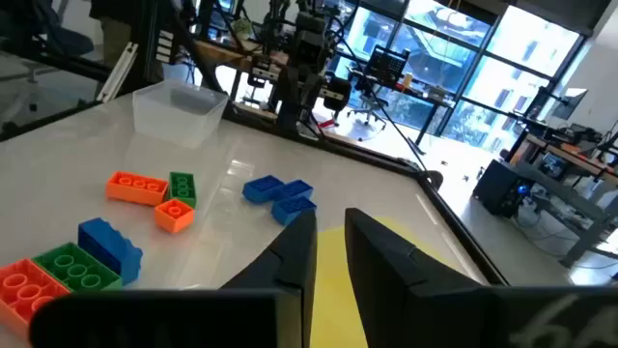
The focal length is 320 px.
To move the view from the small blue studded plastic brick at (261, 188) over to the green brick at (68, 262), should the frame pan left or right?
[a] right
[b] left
[b]
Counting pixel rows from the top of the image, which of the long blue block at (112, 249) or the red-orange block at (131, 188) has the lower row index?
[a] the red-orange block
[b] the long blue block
[a]
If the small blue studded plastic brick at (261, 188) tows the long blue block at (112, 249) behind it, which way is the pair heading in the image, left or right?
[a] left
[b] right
[b]
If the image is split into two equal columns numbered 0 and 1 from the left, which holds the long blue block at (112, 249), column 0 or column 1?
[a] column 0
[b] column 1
[a]
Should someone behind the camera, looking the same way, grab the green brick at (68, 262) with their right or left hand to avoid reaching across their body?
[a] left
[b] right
[a]
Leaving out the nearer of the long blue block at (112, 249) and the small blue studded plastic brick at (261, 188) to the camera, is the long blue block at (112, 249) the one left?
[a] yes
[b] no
[b]
